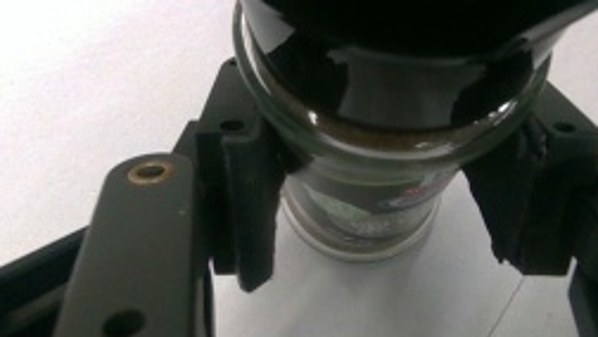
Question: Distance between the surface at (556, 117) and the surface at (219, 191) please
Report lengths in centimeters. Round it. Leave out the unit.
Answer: 4

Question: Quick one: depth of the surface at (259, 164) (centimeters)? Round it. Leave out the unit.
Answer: 6

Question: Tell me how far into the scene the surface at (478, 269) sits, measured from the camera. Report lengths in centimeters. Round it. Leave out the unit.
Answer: 13

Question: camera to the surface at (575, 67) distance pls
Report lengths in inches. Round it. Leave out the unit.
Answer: 6

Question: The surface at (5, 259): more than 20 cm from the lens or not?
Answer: no

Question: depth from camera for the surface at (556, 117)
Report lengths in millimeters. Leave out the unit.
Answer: 61

